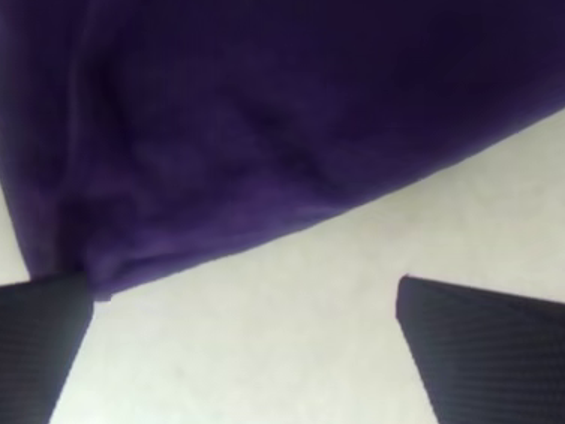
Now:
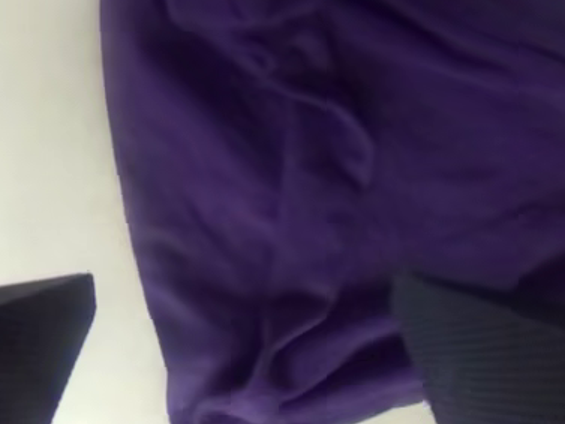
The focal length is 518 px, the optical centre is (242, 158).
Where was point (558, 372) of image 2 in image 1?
on the gripper
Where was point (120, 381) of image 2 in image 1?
[314, 269]
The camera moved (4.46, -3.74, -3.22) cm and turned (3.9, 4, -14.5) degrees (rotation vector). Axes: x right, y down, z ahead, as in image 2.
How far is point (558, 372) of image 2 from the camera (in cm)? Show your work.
Same point in image 1: it moves with the camera, so can't triangulate
Depth by eye ≈ 5.5 cm
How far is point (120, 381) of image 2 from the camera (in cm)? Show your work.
Same point in image 1: (314, 269)
Lens distortion: too large to triangulate
Depth by eye ≈ 17.0 cm
